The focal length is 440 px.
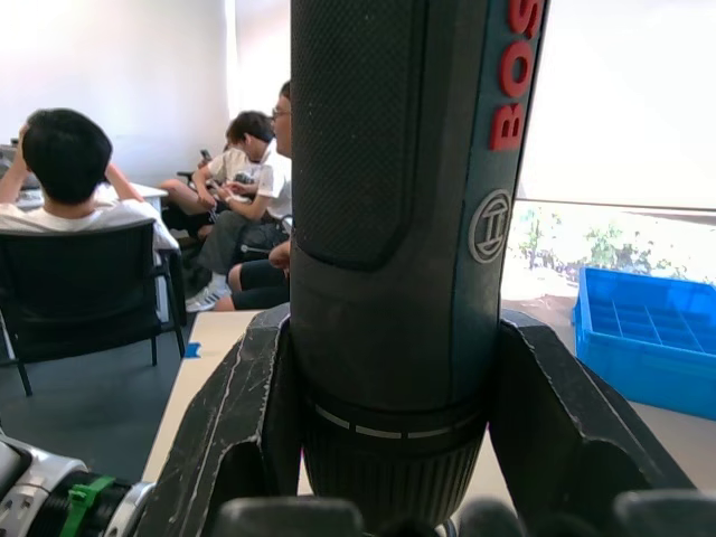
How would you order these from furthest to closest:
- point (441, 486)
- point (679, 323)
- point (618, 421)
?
point (679, 323)
point (441, 486)
point (618, 421)

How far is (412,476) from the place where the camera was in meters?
0.076

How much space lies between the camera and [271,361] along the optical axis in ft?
0.229

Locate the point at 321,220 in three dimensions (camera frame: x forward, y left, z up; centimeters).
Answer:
(6.4, 0.5, 0.6)

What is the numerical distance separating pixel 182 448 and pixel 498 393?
0.173ft

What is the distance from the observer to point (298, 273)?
7.1 centimetres

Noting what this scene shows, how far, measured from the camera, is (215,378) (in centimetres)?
6.7

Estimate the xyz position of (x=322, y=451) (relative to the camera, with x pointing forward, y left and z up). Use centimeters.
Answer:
(8.0, 0.6, -3.4)

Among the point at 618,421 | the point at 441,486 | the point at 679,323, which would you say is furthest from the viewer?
the point at 679,323

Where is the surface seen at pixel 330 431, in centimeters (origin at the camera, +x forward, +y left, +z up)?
(7.6, 0.5, -2.9)

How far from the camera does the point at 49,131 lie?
1021mm

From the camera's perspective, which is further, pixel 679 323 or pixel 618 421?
pixel 679 323

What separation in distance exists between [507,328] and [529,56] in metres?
0.043

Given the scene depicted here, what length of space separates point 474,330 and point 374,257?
0.068ft

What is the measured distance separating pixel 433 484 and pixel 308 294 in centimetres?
4.1

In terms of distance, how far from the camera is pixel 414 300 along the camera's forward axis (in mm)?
63

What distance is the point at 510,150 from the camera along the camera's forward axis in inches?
2.41

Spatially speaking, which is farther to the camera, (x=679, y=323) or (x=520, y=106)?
(x=679, y=323)

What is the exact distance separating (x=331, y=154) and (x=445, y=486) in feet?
0.202

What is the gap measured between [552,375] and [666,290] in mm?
749

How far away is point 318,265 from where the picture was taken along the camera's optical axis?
6.6 centimetres

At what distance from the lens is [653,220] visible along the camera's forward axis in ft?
2.704

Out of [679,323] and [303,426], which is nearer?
[303,426]
